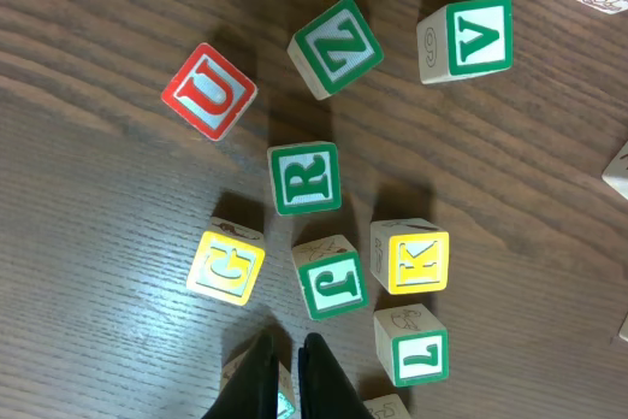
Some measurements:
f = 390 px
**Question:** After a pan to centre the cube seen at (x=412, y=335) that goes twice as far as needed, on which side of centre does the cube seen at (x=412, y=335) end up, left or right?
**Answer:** left

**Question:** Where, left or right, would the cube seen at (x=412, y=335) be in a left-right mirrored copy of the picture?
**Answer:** left

